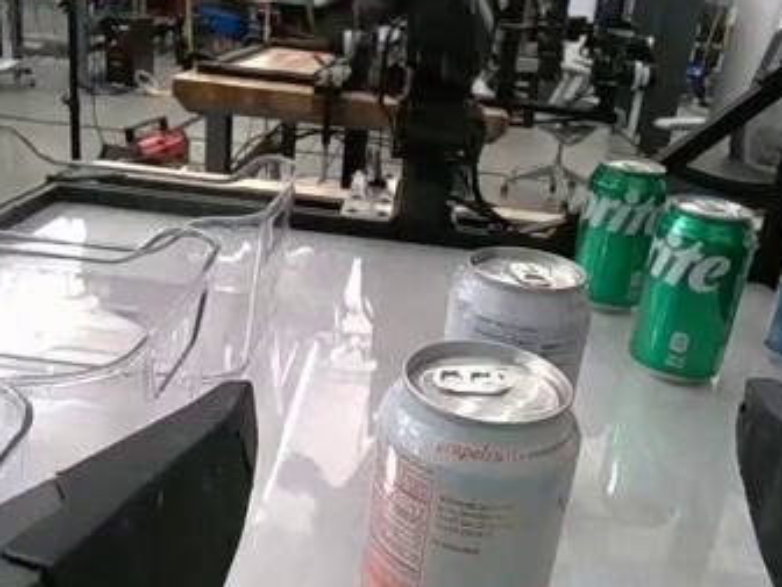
Input: How far apart are the jaw tips and the silver-topped can @ (515, 303)? [millimetres] No need to be exact.
Output: 214
Input: teleop check: sideways distance from claw to the green can @ (701, 234)? [millimetres] No need to be exact. Use signs: + is right.
Output: 171
Input: Need depth of the green can @ (701, 234) from the camera. [millimetres] No need to be exact.
Output: 507
